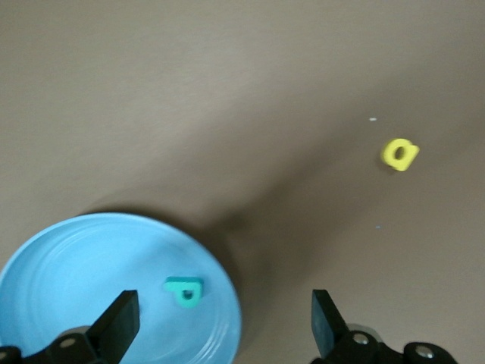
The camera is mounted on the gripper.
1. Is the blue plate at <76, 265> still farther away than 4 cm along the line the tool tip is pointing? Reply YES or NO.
YES
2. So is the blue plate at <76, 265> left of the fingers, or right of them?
left
